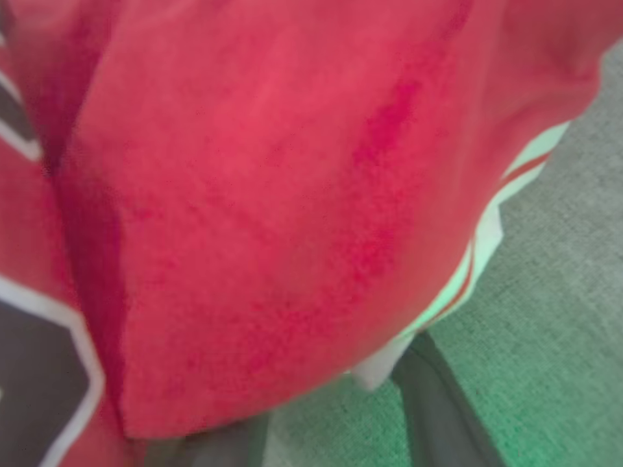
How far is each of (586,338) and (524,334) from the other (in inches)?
0.70

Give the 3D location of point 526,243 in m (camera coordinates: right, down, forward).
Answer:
(0.063, 0.003, 0.090)

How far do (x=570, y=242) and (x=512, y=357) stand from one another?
0.038 meters

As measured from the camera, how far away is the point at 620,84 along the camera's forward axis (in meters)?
0.093

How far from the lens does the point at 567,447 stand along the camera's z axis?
8.3cm

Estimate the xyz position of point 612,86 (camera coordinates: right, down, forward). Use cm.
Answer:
(9.5, -4.7, 9.3)

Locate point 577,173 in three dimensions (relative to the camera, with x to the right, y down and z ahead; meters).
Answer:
(0.080, -0.018, 0.091)

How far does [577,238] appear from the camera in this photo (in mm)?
89

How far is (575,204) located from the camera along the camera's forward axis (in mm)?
90

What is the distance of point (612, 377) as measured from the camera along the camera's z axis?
0.083 meters

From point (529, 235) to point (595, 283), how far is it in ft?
0.075

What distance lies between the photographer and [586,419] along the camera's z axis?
3.28 inches

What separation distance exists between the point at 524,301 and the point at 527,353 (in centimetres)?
1.5

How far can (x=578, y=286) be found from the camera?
0.087 meters

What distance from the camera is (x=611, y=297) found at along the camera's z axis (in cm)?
8.5

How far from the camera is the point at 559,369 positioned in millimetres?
86
